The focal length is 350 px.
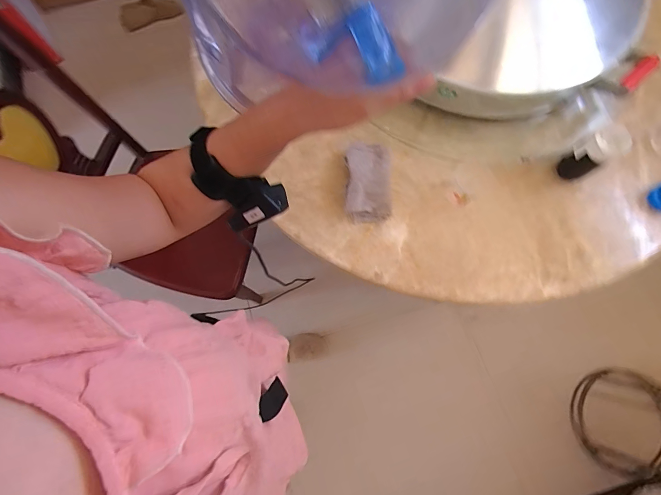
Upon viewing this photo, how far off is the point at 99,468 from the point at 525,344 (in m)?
1.503

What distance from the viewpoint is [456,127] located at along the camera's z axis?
74.3 cm

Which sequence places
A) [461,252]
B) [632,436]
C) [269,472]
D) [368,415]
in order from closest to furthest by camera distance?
1. [269,472]
2. [461,252]
3. [632,436]
4. [368,415]

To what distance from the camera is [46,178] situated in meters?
0.250

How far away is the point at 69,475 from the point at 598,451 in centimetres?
159.3

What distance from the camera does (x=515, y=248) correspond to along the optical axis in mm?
689

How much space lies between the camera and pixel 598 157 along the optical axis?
63.3 centimetres

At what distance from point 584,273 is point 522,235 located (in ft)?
0.441

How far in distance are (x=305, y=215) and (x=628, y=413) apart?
1.320 m

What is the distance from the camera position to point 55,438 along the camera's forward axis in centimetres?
17.1

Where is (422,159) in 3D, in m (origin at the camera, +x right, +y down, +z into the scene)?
(0.192, -0.184, 0.727)

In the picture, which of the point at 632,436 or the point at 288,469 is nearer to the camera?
the point at 288,469

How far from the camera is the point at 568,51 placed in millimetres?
882

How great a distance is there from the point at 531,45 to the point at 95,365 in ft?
3.612

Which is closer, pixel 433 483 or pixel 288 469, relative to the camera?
pixel 288 469

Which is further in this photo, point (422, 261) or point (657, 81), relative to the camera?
point (657, 81)

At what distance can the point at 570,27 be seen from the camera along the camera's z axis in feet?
2.743

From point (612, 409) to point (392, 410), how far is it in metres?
0.781

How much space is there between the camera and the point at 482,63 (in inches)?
36.55

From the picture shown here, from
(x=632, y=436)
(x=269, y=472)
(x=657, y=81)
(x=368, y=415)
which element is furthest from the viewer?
(x=368, y=415)

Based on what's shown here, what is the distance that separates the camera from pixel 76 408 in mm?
177

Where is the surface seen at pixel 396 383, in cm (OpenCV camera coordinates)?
(29.3, 59.6, 154.2)

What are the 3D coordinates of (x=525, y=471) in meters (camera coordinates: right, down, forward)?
(0.710, 0.816, 1.274)
